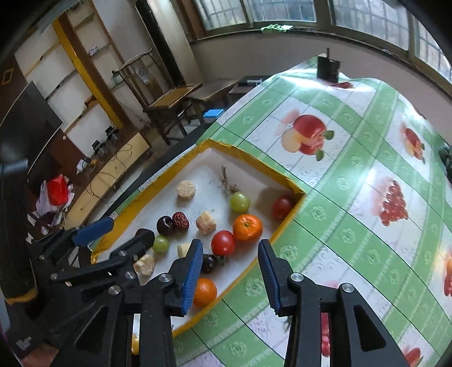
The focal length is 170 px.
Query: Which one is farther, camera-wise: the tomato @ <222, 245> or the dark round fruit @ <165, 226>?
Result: dark round fruit
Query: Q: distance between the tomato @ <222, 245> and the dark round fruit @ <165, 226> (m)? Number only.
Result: 0.088
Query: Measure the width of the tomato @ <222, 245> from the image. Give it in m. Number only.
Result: 0.027
